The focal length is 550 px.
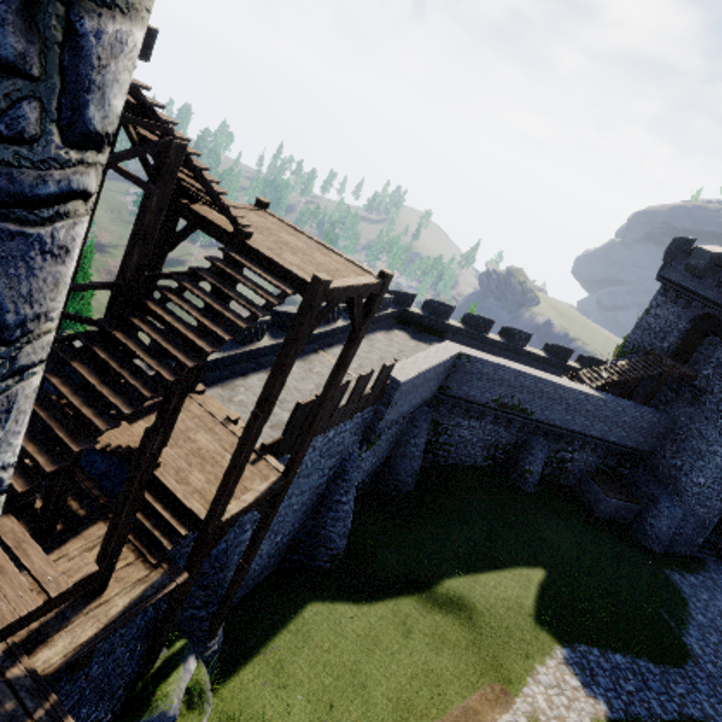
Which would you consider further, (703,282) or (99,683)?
(703,282)

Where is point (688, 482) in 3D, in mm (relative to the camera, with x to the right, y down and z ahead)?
(19261, 6886, 35469)

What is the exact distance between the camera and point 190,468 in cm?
1334

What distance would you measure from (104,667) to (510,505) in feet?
83.1

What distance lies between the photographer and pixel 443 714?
65.0 feet

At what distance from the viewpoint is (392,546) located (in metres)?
27.6

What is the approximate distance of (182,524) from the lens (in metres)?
12.1

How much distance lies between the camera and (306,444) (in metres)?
14.2

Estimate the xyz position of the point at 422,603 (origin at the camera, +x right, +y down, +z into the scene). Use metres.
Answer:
(2.43, 9.90, 24.85)

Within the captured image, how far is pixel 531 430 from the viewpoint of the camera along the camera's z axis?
34.7 metres

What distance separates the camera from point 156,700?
13.3m

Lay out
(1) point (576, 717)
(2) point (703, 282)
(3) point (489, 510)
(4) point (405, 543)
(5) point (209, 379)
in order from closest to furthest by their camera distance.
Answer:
(5) point (209, 379), (1) point (576, 717), (4) point (405, 543), (3) point (489, 510), (2) point (703, 282)

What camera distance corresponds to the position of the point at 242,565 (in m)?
15.8

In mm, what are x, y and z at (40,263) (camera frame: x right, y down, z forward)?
(-1254, -385, 2044)

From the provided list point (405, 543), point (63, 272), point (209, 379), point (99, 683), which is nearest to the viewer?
point (63, 272)

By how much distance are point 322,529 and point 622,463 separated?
76.3 feet

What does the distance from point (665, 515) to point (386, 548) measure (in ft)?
61.4

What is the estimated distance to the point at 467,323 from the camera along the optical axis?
115 ft

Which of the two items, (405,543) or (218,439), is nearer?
(218,439)

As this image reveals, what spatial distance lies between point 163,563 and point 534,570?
2155cm

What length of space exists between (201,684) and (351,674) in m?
6.06

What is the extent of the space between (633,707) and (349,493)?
507 inches
